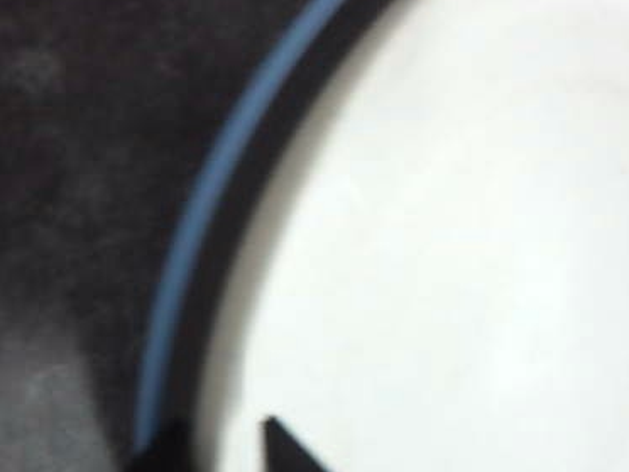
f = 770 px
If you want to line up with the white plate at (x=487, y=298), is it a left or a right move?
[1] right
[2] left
1

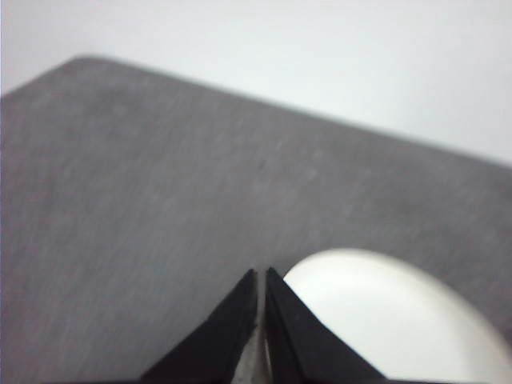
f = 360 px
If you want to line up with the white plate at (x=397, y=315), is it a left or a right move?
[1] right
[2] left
1

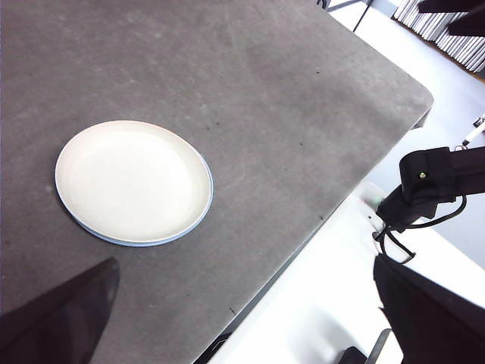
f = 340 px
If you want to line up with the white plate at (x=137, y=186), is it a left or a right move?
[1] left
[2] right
1

